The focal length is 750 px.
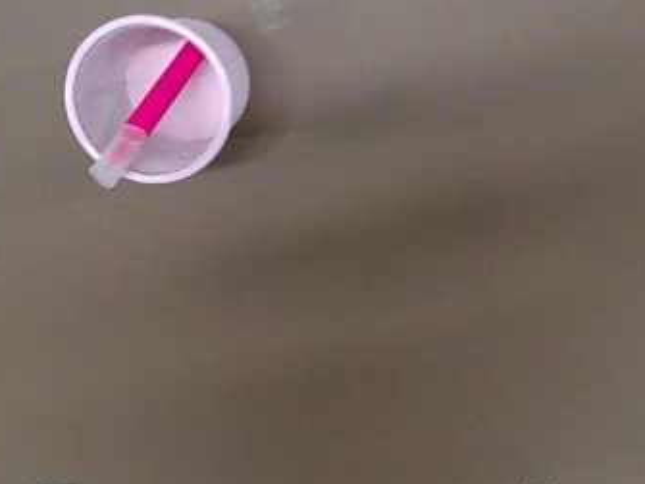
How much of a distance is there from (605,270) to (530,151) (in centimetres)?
10.5

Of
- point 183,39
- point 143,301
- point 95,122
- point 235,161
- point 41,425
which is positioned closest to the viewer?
point 95,122

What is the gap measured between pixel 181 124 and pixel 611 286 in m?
0.319

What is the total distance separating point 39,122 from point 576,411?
0.437 metres

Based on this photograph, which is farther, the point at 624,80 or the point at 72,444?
the point at 72,444

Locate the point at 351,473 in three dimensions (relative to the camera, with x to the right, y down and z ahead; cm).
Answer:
(2.3, 17.9, 58.2)

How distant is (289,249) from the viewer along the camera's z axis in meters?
0.525

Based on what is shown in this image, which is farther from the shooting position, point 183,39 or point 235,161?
point 235,161

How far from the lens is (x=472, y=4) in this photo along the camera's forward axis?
46.8 centimetres

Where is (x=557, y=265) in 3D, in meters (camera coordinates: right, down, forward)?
(0.166, 0.016, 0.522)

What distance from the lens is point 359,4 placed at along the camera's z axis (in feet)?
1.544

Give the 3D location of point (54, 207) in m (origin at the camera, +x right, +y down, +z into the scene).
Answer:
(-0.185, -0.024, 0.522)

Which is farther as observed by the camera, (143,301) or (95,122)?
(143,301)

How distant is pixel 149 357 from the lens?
55.6 cm

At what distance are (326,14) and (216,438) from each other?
1.059 ft

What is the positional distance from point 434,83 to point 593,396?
264 millimetres

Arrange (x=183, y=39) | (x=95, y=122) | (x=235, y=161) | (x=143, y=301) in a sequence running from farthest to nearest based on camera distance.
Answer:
(x=143, y=301) → (x=235, y=161) → (x=183, y=39) → (x=95, y=122)

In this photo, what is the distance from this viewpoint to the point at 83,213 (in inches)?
20.56

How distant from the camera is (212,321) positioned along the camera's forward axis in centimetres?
54.5

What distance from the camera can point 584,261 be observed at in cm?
52.0

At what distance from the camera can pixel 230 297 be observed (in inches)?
21.20

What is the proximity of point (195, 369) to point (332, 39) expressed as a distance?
0.258m

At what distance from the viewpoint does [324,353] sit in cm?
55.0
